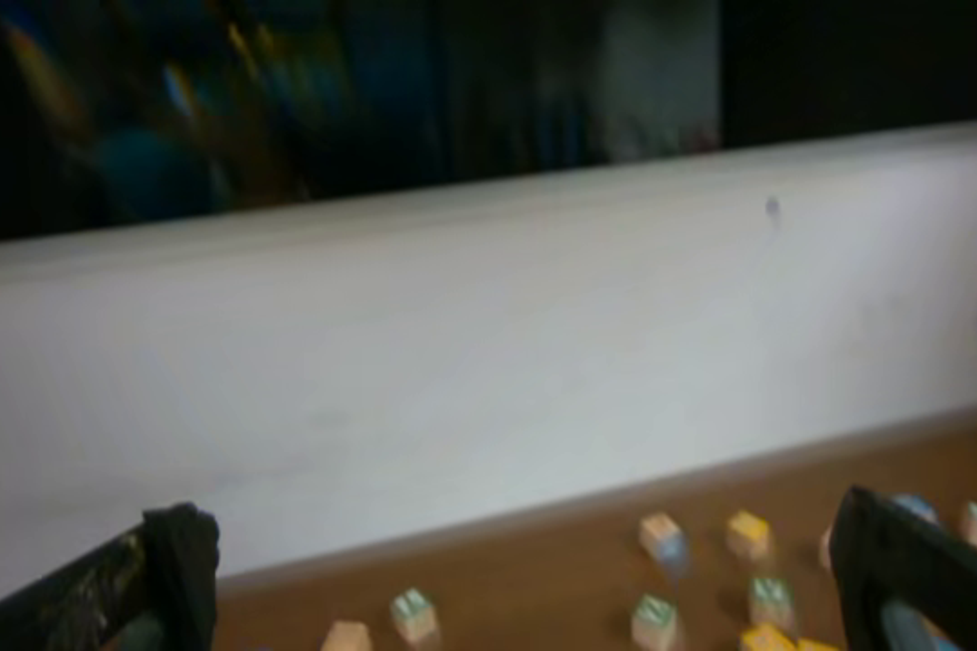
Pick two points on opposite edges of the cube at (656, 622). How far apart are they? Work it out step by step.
Physical size ≈ 3.9 cm
Edge pixels: (632, 622), (677, 622)
Size in pixels = 677 - 632 = 45 px
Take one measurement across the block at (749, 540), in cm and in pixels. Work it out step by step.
Physical size ≈ 4.6 cm
Edge pixels: (749, 514), (749, 559)
Size in pixels = 559 - 514 = 45 px
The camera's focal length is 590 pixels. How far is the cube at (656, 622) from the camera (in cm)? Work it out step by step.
Depth = focal length × physical size / size in pixels = 590 × 3.9 / 45 = 51.1 cm
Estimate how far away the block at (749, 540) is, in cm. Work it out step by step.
Depth = focal length × physical size / size in pixels = 590 × 4.6 / 45 = 60.3 cm
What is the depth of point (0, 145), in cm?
48.3
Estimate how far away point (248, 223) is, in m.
0.539
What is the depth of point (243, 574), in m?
0.659
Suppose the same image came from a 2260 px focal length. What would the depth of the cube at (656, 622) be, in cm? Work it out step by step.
Depth = focal length × physical size / size in pixels = 2260 × 3.9 / 45 = 195.9 cm
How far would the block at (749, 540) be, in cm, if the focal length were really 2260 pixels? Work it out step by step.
Depth = focal length × physical size / size in pixels = 2260 × 4.6 / 45 = 231.0 cm
